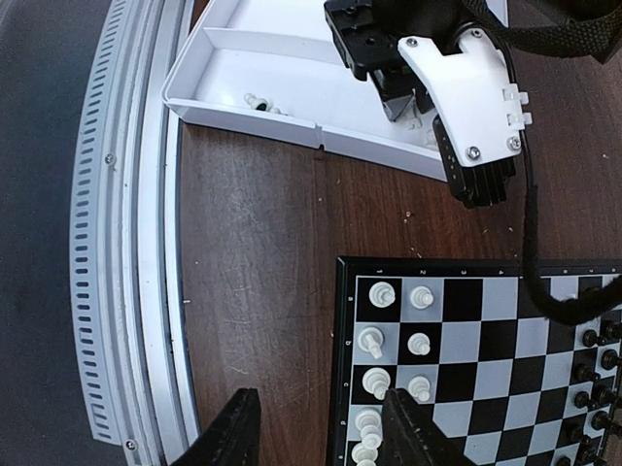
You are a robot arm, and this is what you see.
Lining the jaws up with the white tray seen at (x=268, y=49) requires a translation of 2 inches to the left and 5 inches up.
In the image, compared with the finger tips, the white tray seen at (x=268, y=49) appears higher.
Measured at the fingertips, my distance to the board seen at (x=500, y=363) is 7 inches.
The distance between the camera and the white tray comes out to 10 inches.
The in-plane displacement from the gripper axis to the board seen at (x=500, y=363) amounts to 5 inches to the right and 4 inches down.
